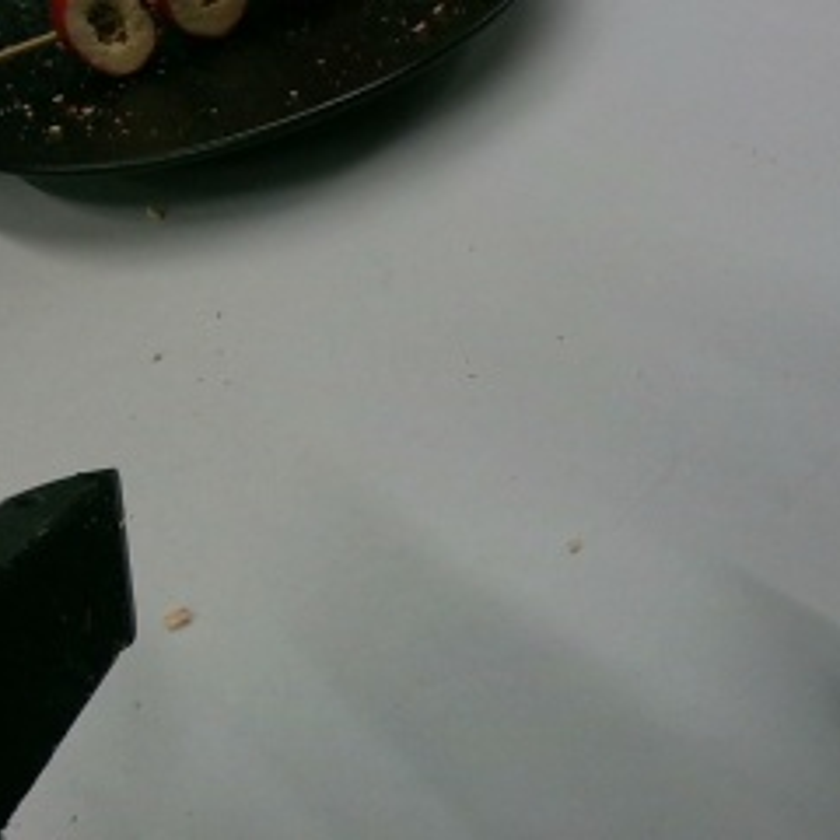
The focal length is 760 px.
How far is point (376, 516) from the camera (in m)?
0.135
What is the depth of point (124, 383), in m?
0.168
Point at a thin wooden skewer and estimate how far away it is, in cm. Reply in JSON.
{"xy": [29, 43], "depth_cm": 24.7}
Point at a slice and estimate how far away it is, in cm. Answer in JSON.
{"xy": [113, 47], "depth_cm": 22.4}
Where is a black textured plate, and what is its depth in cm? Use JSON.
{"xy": [29, 117], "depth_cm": 22.0}
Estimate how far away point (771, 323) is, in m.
0.144
